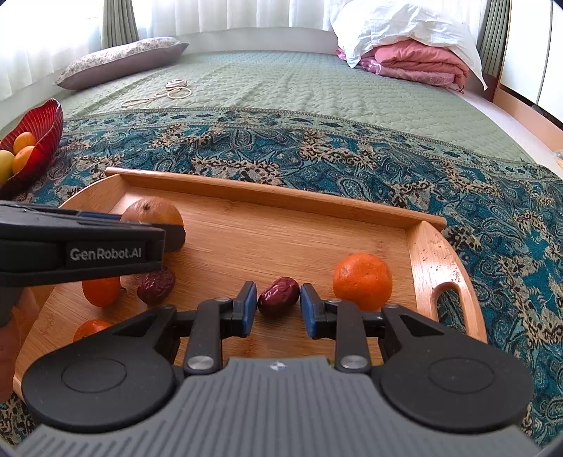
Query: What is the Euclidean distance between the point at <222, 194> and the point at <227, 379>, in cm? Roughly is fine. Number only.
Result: 21
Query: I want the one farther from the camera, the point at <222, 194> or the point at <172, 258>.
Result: point at <222, 194>
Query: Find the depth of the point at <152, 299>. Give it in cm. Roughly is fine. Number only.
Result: 16
